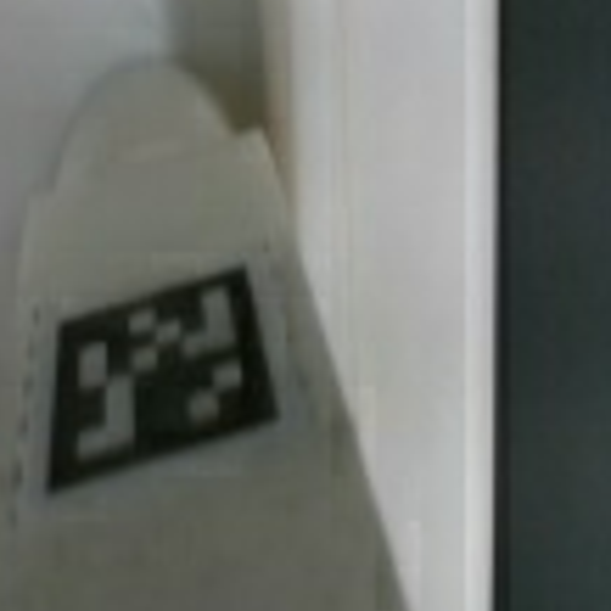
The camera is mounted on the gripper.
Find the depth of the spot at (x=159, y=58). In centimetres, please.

13.8

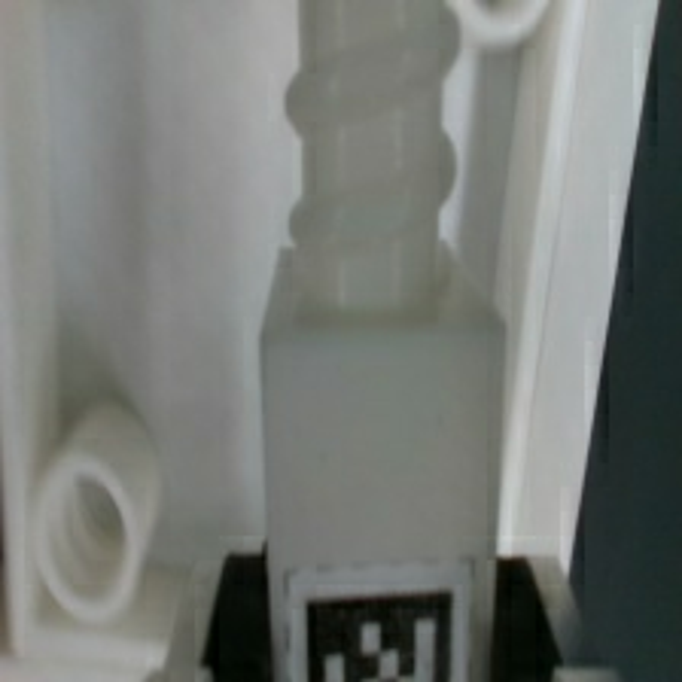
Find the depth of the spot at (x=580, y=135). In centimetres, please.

15.4

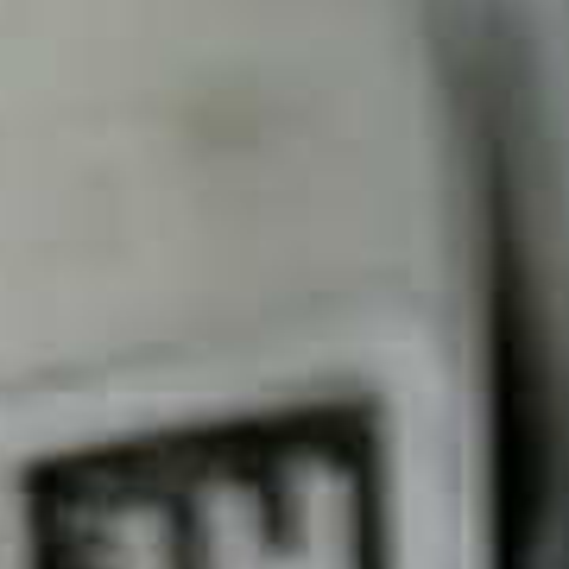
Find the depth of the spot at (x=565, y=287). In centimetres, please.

7.4

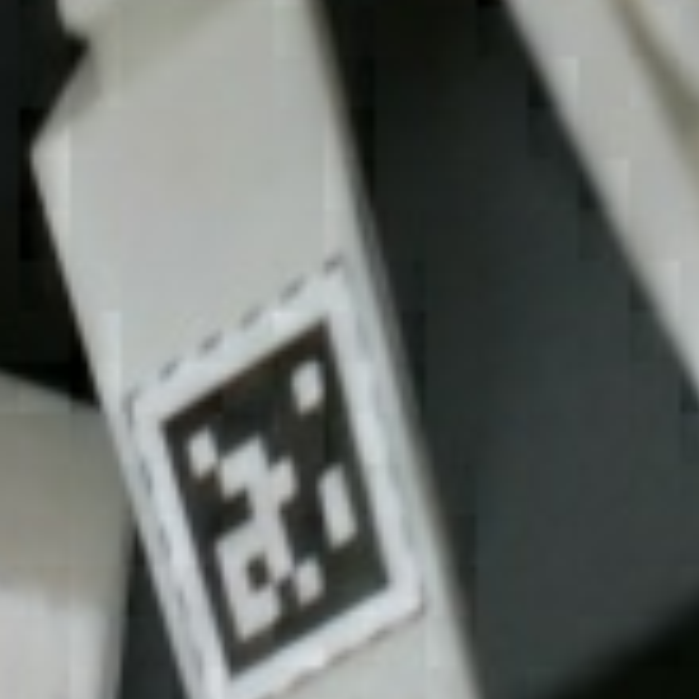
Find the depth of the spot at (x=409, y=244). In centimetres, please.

14.1

